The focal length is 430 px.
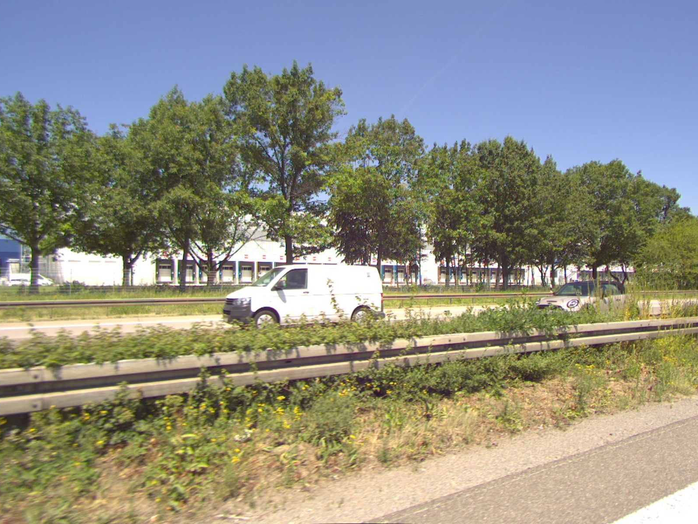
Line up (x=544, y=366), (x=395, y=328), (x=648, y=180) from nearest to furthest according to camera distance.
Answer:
(x=395, y=328) < (x=544, y=366) < (x=648, y=180)

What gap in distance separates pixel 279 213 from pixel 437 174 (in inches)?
795

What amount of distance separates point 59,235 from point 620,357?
4505 centimetres

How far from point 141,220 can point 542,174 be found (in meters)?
43.2

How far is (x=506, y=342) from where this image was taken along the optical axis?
521 centimetres

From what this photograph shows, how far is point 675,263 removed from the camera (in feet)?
175

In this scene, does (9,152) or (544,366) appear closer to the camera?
(544,366)

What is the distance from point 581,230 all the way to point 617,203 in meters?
8.13

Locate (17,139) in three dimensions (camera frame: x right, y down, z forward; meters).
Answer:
(-21.54, -7.67, 28.99)

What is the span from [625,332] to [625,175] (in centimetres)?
6808

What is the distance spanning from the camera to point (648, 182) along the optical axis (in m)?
63.6

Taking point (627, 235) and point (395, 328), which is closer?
point (395, 328)

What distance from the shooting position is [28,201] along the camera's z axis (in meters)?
28.8

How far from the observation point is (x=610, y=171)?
59986 mm

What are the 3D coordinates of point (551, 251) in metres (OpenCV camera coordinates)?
(29.47, -1.41, 61.39)

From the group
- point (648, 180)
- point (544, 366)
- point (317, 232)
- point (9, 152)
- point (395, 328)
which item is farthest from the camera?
point (648, 180)

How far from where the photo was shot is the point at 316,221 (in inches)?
1452

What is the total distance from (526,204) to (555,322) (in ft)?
162

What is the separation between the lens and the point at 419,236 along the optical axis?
58.3 m

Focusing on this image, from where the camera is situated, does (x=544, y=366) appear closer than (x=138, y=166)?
Yes

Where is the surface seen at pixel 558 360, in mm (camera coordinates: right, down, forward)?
(2874, 1297, 5763)

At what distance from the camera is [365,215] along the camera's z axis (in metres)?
48.1

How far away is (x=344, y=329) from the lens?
4.30 m
